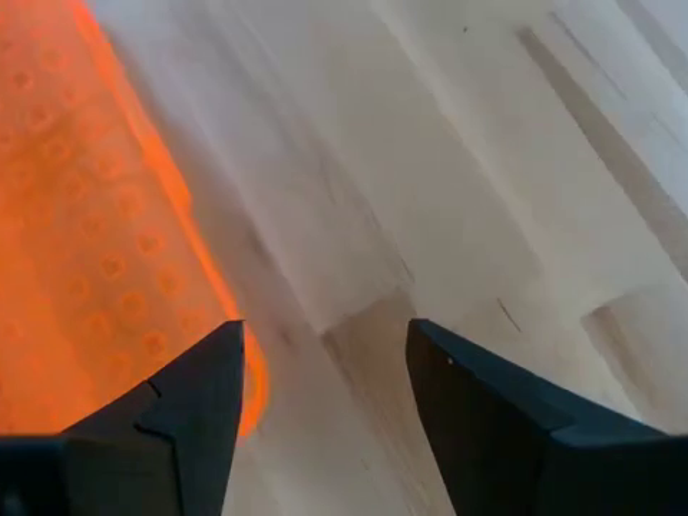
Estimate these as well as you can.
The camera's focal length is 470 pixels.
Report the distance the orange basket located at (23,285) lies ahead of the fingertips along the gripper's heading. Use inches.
Around 3.0 inches forward.
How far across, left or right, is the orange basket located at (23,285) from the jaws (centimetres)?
Should be 11.7 centimetres left.
